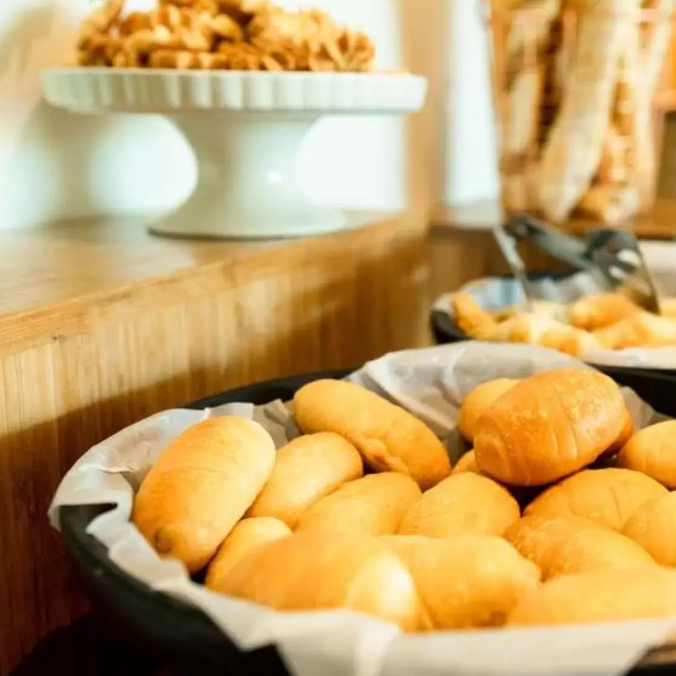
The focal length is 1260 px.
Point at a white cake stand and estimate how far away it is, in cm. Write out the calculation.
Pixel: (239, 135)
Endpoints: (46, 99), (421, 106)
Apparent span = sqrt((421 - 46)^2 + (106 - 99)^2) = 375 px
True span: about 28.4 cm
Depth = focal length * true span / apparent span = 1260 * 28.4 / 375 = 95.4 cm
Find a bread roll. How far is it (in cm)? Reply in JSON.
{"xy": [645, 601], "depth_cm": 45.3}
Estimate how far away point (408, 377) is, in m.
0.78
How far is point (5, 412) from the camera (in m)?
0.65
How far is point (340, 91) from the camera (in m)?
0.89
